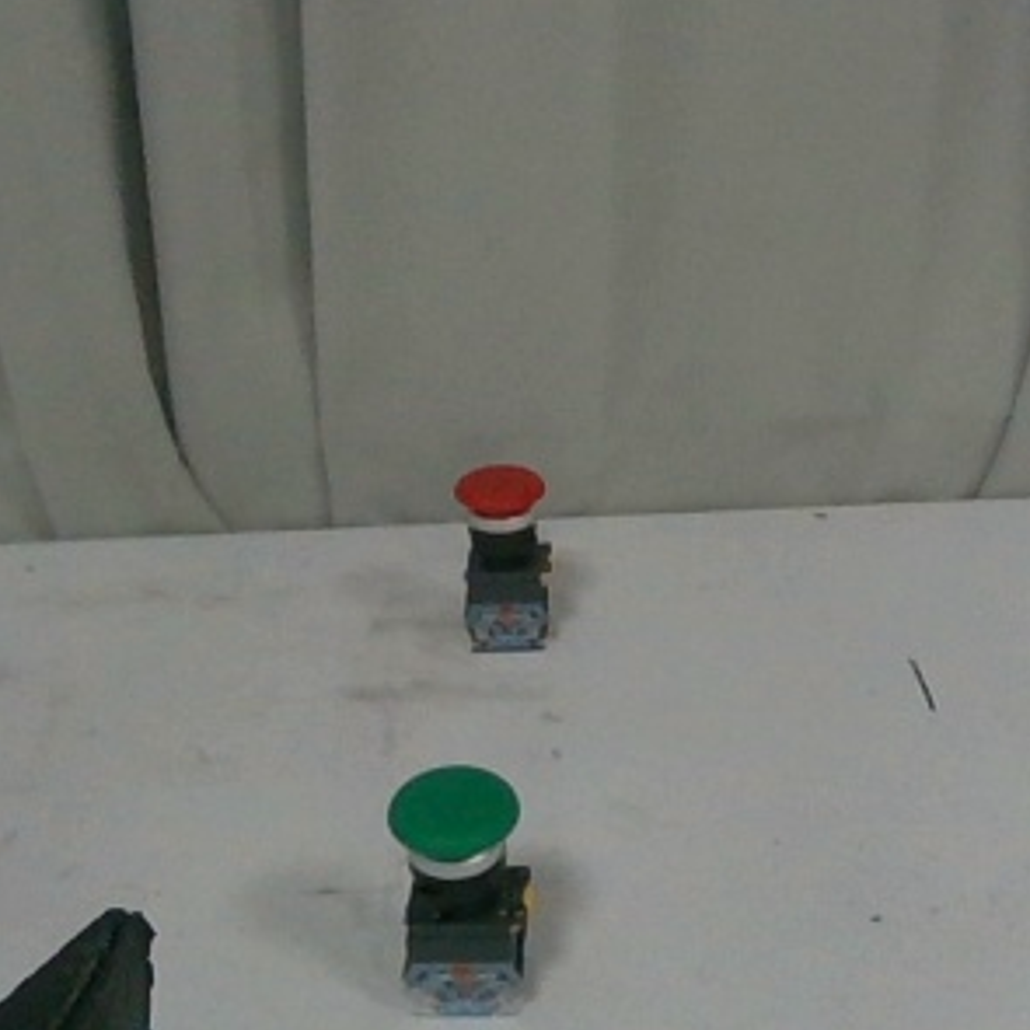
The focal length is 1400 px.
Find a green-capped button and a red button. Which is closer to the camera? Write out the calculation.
Green-capped button: at (455, 811), depth ≈ 40.1 cm
Red button: at (501, 490), depth ≈ 58.4 cm
Depths: 40.1 < 58.4
Answer: green-capped button
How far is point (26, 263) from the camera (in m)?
0.607
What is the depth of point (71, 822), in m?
0.522
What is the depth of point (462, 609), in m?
0.644
